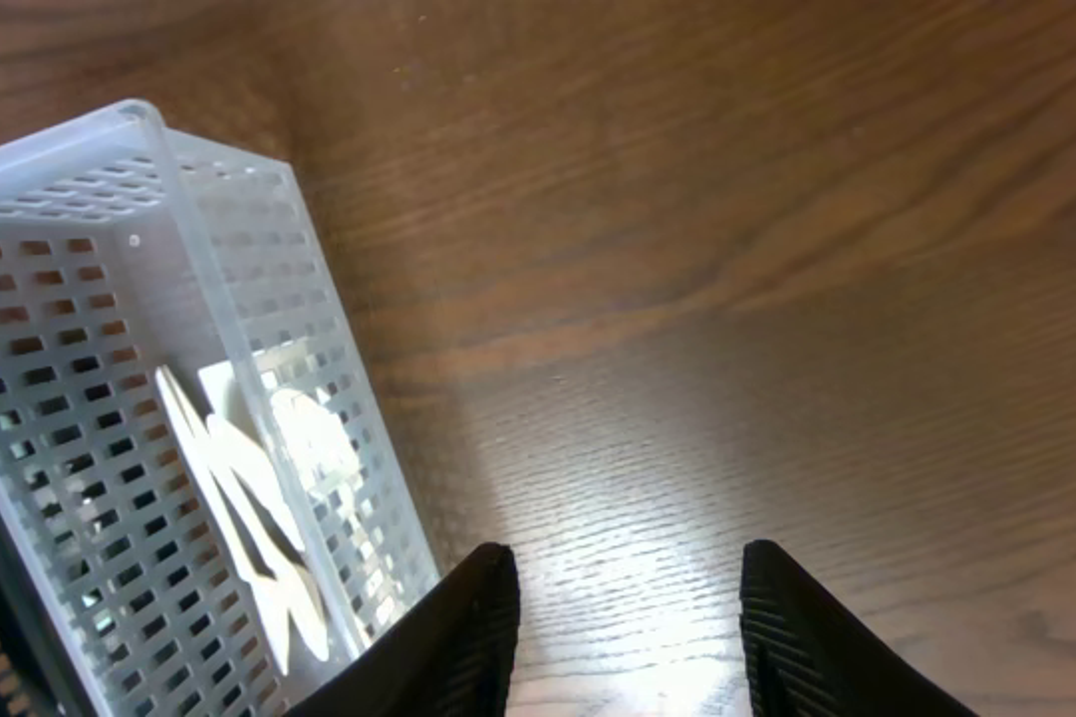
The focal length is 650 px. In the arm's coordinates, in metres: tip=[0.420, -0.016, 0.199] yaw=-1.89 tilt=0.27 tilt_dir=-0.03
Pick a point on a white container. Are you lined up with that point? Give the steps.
White container: at (156, 269)
Where the gripper would land: (657, 355)
Error right in the picture ≈ -0.245 m
Error up in the picture ≈ 0.039 m
Picture right, in the arm's axes = (cos(yaw), sin(yaw)) = (cos(-1.89), sin(-1.89)) = (-0.314, -0.949)
Picture up, in the arm's axes = (-sin(yaw), cos(yaw)) = (0.949, -0.314)
Move = error right × picture right + error up × picture up = -0.245 × (-0.314, -0.949) + 0.039 × (0.949, -0.314) = (0.114, 0.220) m
Target = tip + move = (0.420, -0.016) + (0.114, 0.220) = (0.534, 0.204) m
Distance to move = √(0.114² + 0.220²) = 0.248 m
Lined up (within 0.02 m)? 0.248 ≥ 0.02, so no
